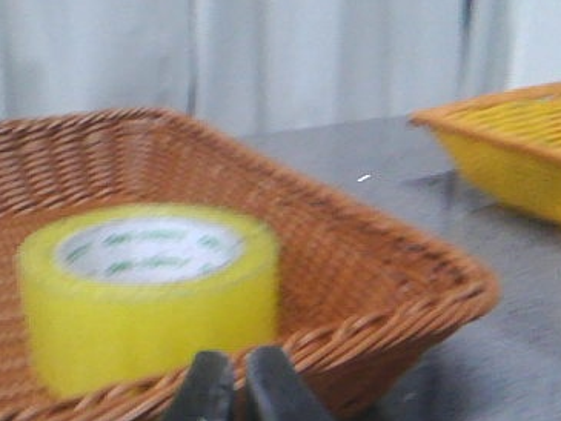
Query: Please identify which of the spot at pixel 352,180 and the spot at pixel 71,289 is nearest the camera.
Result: The spot at pixel 71,289
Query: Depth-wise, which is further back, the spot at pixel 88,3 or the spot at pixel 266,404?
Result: The spot at pixel 88,3
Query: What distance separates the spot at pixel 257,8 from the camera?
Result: 715 mm
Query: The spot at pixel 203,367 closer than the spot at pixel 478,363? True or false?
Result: True
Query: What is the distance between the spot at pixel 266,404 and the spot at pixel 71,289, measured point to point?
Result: 202 mm
